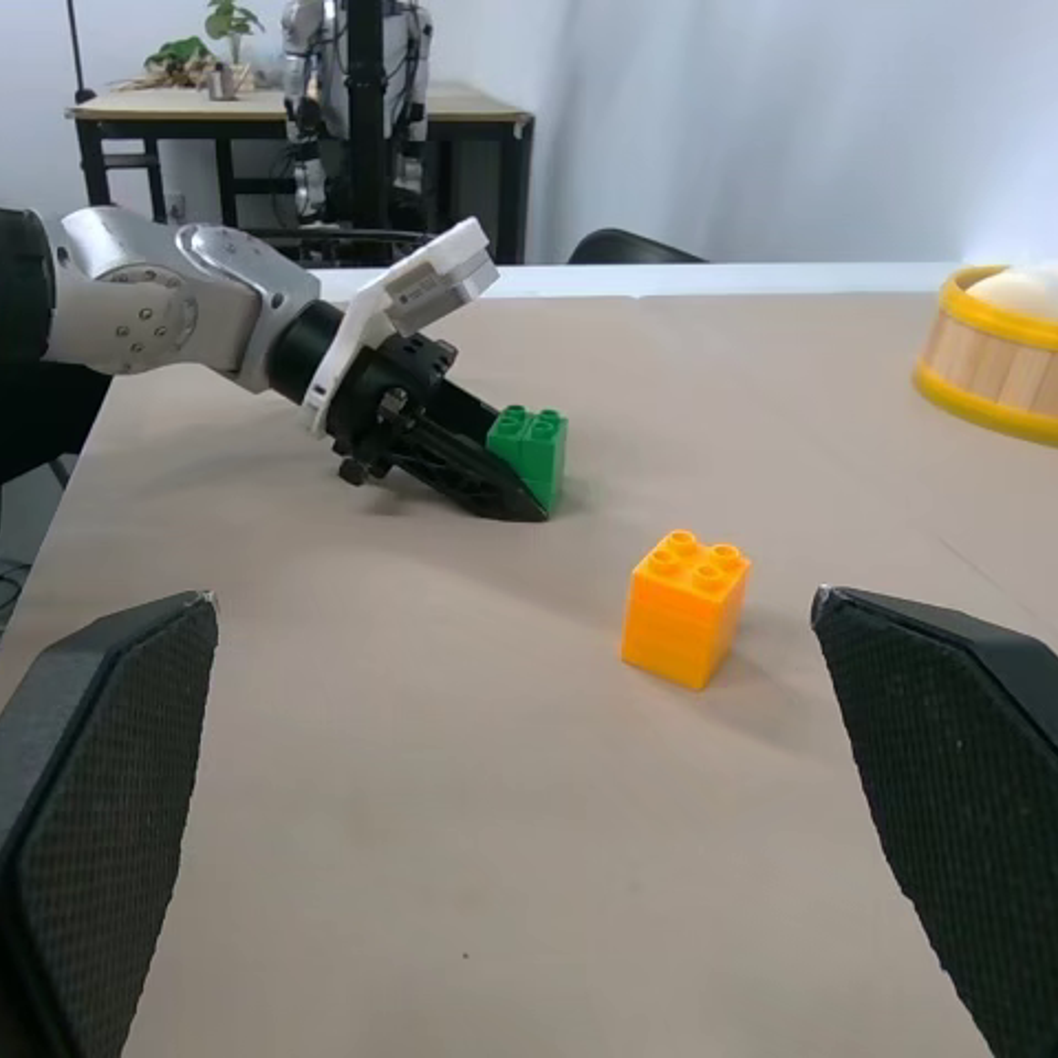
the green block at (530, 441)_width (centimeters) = 4
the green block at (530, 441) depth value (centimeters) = 38
